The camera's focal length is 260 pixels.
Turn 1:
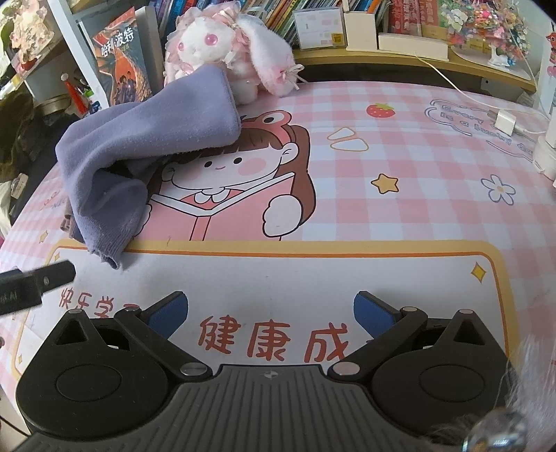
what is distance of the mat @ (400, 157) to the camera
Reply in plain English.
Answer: I'd say 22.4 cm.
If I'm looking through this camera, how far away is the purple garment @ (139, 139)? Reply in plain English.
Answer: About 22.1 cm.
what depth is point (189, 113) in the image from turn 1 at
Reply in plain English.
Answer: 26.4 cm from the camera.
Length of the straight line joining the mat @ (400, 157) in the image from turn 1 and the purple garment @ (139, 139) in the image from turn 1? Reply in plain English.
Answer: It's about 25.6 cm.
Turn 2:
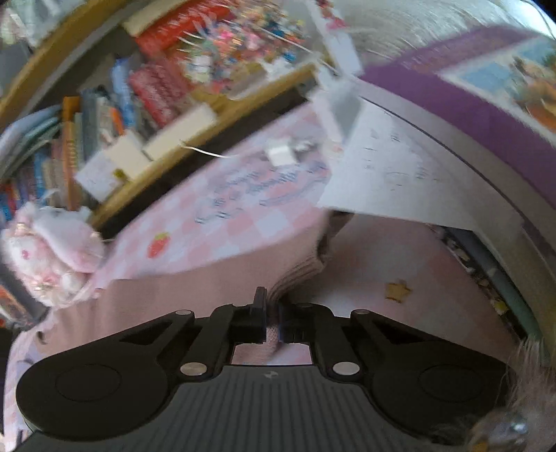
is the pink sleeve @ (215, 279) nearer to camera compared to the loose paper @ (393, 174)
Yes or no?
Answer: no
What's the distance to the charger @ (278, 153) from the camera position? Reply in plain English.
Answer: The charger @ (278, 153) sits about 27.5 cm away.
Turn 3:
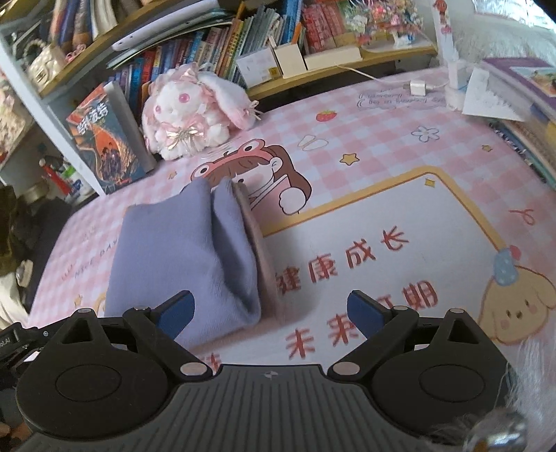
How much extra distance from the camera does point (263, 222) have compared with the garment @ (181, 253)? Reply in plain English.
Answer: Roughly 5.9 cm.
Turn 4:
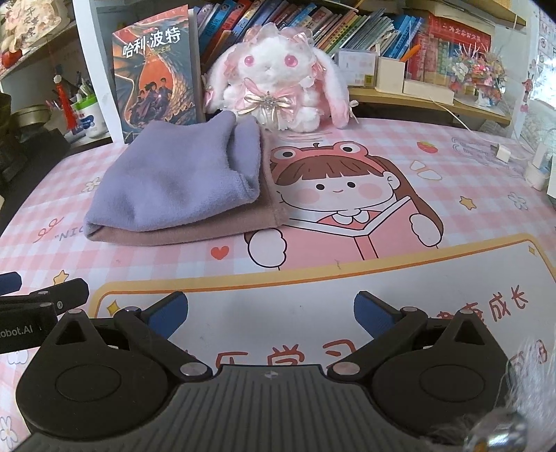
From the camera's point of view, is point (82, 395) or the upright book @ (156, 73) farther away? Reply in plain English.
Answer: The farther one is the upright book @ (156, 73).
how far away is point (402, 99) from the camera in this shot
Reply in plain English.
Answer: Close to 40.8 cm.
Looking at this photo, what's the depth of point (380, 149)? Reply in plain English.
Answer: Its depth is about 33.5 cm.
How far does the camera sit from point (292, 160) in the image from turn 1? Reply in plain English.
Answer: Looks like 25.2 cm.
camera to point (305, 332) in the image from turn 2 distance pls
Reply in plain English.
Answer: It's about 8.8 cm away.
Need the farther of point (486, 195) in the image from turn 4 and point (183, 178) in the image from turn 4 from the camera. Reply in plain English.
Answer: Point (486, 195) in the image from turn 4 is the farther one.
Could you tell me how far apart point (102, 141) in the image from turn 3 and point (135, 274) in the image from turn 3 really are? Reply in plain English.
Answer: It's about 38.5 cm.
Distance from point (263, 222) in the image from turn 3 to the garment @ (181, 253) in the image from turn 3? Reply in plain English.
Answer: That's roughly 10.3 cm.
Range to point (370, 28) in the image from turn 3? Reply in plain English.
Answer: It's 40.4 cm away.
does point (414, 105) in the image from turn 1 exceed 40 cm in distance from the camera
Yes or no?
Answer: no
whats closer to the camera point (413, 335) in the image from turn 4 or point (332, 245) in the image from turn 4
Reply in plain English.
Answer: Going with point (413, 335) in the image from turn 4.
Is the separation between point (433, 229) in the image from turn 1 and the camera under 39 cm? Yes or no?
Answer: yes
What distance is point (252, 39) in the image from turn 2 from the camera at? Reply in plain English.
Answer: The depth is 31.5 cm.
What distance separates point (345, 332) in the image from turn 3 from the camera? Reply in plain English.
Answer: About 19.1 cm from the camera.
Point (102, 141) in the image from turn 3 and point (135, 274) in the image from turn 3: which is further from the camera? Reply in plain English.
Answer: Point (102, 141) in the image from turn 3, it's more distant.
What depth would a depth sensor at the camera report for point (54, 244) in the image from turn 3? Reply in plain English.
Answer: 54.3 cm or so.
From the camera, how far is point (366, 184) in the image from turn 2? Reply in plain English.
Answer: Roughly 15.3 cm.
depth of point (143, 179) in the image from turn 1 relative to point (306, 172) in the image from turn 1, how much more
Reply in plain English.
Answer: Roughly 5.4 cm.
